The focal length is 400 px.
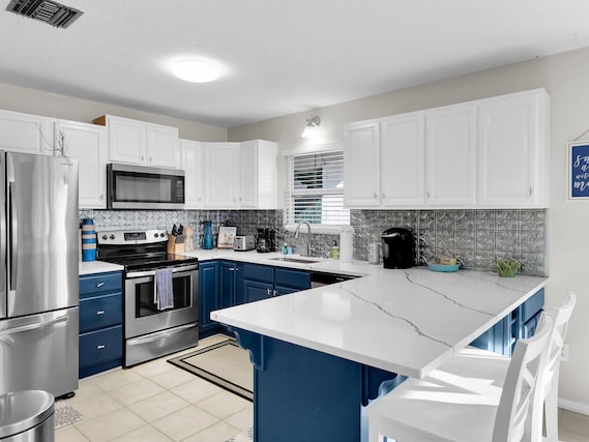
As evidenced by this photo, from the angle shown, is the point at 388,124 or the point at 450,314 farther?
the point at 388,124

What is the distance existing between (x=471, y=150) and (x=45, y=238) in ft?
9.95

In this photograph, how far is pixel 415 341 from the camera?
146cm

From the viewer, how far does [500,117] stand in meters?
2.75

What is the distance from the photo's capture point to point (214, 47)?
2.68 m

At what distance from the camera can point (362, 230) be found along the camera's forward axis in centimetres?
386

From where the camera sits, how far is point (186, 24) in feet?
7.75

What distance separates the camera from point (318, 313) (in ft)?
5.99

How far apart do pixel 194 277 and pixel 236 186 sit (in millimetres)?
1225

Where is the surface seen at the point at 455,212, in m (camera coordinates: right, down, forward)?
(1.31, -0.07, 3.26)

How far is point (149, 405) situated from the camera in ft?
9.23

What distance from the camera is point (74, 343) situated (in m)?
2.92

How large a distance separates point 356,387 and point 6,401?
3.84ft

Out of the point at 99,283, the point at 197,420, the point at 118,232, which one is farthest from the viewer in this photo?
the point at 118,232

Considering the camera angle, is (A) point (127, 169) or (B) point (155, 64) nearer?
(B) point (155, 64)

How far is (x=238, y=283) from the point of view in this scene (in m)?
4.10

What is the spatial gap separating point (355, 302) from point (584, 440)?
1679 millimetres

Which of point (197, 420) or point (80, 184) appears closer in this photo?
point (197, 420)

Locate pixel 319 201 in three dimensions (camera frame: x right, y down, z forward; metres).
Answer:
(0.27, -0.21, 4.35)

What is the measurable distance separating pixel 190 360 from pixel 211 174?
2.06m

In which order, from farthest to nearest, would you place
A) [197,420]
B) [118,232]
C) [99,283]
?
[118,232] → [99,283] → [197,420]

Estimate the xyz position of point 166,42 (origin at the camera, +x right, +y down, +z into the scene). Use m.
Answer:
(-0.84, -1.17, 2.61)

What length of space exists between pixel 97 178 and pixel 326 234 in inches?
89.6
